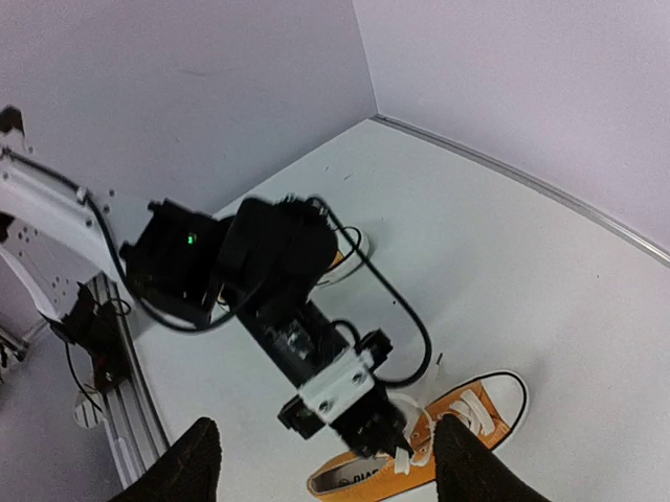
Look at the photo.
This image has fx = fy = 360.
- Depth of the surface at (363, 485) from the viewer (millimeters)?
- ~292 mm
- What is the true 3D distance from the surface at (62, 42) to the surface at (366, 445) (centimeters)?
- ~69.4 cm
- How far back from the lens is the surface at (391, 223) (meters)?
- ~0.590 m
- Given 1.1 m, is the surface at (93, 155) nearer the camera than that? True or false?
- true
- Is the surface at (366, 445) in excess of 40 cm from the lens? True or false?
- false
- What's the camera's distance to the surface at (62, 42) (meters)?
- ~0.418 m
